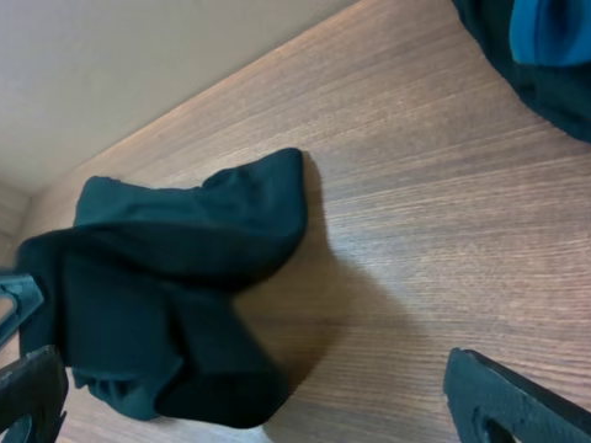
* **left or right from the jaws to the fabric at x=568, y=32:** right
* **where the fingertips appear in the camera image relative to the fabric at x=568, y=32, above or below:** below
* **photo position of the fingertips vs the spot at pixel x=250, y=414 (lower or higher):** higher
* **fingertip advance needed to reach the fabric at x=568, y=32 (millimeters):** 126
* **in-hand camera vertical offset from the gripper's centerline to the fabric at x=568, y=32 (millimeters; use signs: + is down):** -74
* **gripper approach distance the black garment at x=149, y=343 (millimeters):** 111
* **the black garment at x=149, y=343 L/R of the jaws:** left
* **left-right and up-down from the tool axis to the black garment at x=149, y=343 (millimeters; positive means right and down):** (-68, 92)
